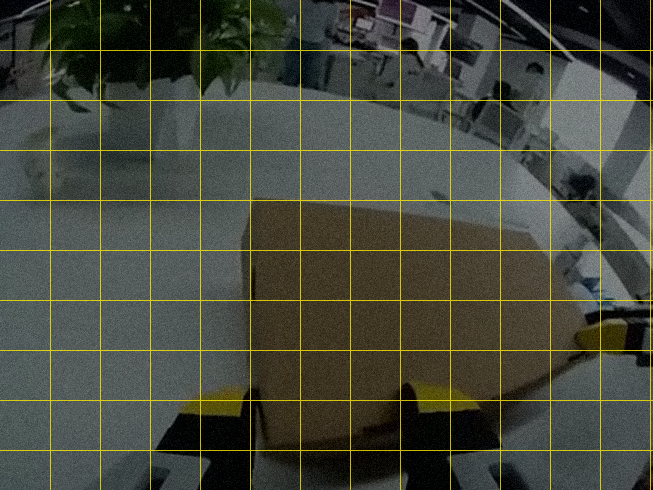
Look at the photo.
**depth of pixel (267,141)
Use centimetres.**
The depth is 48 cm.

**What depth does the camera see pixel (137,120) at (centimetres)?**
The depth is 31 cm.

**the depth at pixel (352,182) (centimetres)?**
43 cm.

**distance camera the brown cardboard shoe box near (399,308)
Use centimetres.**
That's 15 cm.

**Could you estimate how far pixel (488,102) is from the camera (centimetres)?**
Looks like 225 cm.

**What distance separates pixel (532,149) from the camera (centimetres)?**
I'd say 356 cm.

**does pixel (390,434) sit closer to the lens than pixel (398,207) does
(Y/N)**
Y.

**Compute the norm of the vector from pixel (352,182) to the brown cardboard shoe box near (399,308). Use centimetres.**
That's roughly 31 cm.

